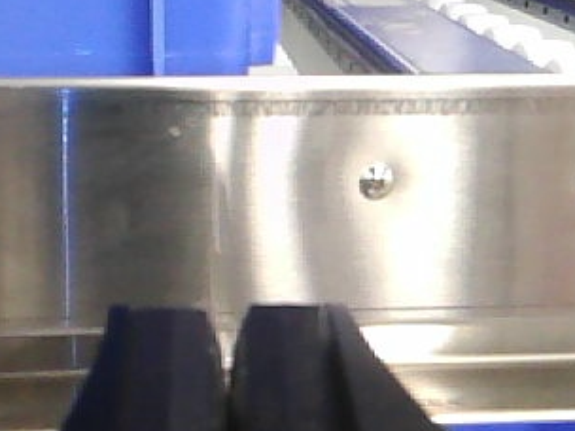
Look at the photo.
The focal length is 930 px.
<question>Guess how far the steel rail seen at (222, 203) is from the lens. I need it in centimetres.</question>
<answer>24.1 cm</answer>
